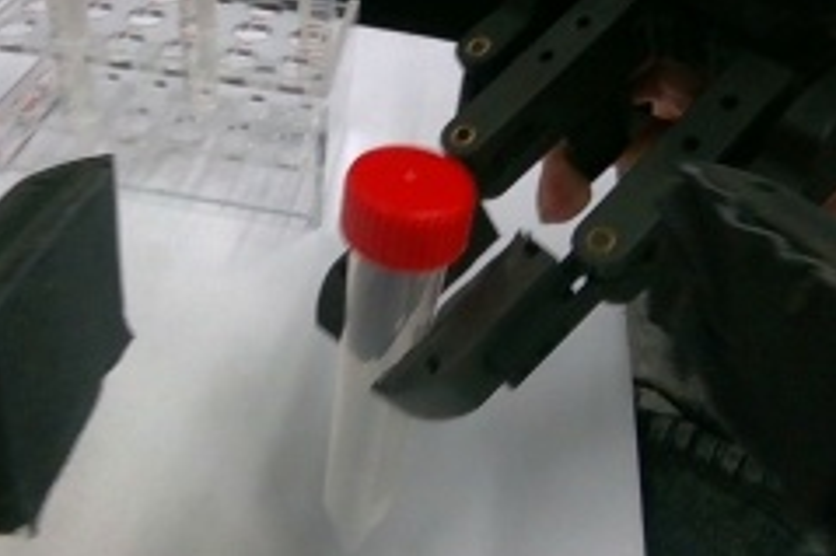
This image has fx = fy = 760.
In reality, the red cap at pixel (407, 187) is 0.020 meters wide.
